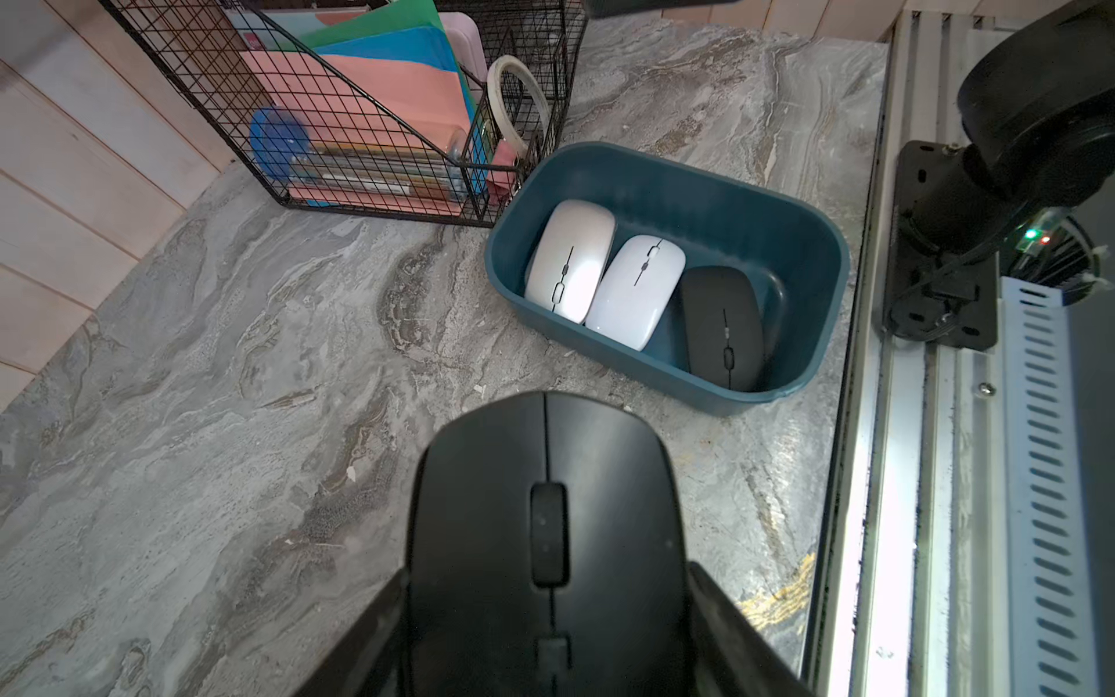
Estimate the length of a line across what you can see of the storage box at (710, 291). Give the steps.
Physical span: about 24.5 cm
Edges: (500, 218), (830, 333)
Apparent span = sqrt((830 - 500)^2 + (333 - 218)^2) = 349 px
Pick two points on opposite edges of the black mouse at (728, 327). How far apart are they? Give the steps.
Physical span: about 5.6 cm
Edges: (686, 333), (761, 324)
Apparent span = sqrt((761 - 686)^2 + (333 - 324)^2) = 76 px
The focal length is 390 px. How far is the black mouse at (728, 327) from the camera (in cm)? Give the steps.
Distance = focal length * physical span / apparent span = 390 * 5.6 / 76 = 28.7 cm
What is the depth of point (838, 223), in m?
0.353
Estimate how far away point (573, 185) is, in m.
0.366
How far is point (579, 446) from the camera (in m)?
0.075
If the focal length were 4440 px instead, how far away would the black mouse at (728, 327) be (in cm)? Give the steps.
Distance = focal length * physical span / apparent span = 4440 * 5.6 / 76 = 327.2 cm
